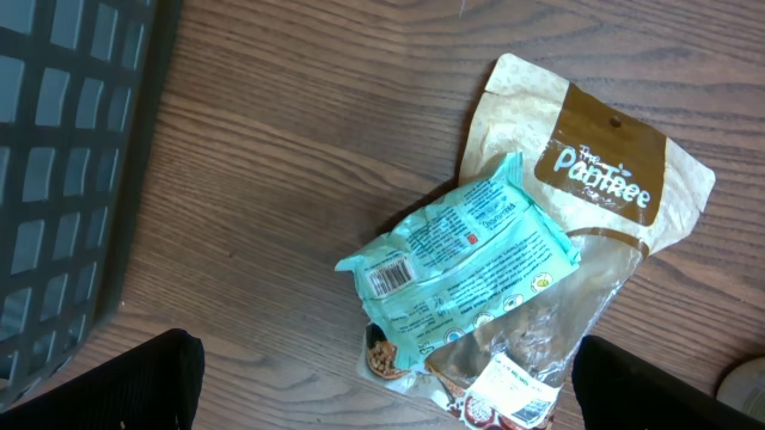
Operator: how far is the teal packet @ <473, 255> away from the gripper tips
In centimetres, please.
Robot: about 13.4 cm
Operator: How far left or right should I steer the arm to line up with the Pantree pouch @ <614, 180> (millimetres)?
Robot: right by 126 mm
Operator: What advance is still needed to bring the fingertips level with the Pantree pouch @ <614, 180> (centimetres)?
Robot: about 12.6 cm
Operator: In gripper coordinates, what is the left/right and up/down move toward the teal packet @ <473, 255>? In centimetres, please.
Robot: right by 5.1 cm; down by 4.3 cm
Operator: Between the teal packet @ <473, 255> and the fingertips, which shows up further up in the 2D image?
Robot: the teal packet @ <473, 255>
